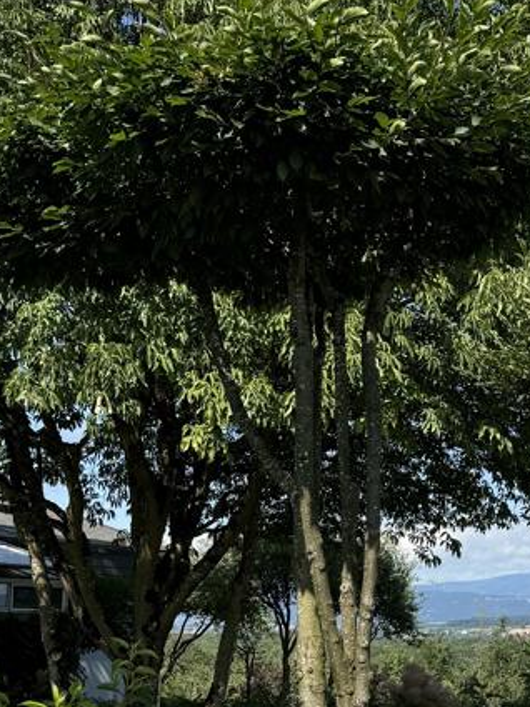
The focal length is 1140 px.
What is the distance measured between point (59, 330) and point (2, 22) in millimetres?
2737

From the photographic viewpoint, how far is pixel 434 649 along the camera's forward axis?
26062mm

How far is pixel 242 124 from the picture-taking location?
371 centimetres

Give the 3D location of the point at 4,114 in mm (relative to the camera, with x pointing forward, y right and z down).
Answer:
(4118, -885, -817)

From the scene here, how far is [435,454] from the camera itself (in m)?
12.9

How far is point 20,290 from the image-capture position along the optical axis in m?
4.98

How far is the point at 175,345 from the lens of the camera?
9127mm

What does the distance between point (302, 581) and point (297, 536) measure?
0.58 feet

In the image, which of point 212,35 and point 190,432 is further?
point 190,432

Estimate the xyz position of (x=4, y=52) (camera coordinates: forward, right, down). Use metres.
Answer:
(9.99, -2.14, -2.49)

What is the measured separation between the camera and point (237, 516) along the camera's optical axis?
13.6 m

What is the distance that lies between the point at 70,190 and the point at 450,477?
969 cm

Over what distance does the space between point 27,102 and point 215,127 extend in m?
0.80

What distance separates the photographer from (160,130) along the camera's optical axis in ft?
12.5

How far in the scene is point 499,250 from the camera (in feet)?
14.9

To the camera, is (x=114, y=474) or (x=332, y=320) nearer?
(x=332, y=320)

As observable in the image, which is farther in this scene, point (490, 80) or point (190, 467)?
point (190, 467)

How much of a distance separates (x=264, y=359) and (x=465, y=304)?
6.24 feet

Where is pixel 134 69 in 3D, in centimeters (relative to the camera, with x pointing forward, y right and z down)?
(369, -40, -88)

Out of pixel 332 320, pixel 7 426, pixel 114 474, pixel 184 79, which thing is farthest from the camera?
pixel 114 474

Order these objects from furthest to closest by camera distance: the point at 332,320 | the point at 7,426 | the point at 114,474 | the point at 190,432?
the point at 114,474
the point at 7,426
the point at 190,432
the point at 332,320

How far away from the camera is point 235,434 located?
39.0 ft

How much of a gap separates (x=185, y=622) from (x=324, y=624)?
62.5 ft
